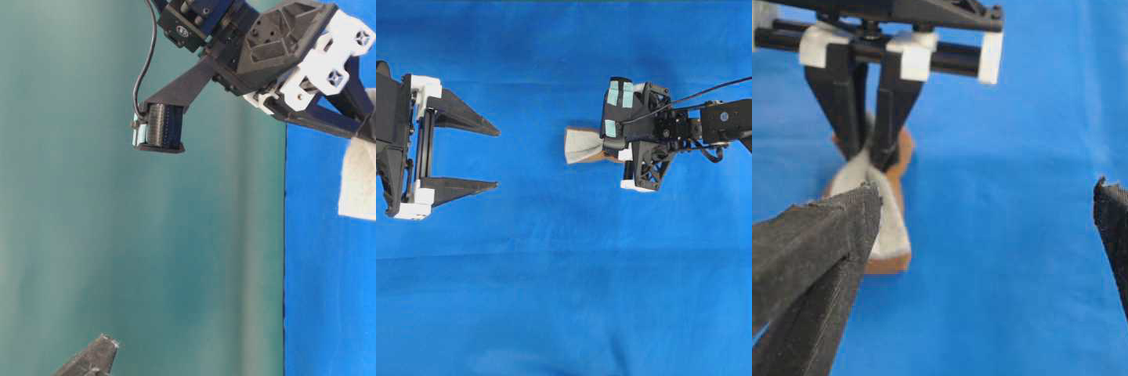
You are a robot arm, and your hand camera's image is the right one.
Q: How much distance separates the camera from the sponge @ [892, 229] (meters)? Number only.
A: 0.362
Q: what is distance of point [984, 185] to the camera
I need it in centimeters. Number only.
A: 41.7
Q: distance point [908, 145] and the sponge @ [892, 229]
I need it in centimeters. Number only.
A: 8.3
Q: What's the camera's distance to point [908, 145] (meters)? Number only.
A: 0.426
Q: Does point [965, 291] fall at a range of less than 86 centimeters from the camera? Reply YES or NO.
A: YES
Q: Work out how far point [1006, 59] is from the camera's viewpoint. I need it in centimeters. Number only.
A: 47.2
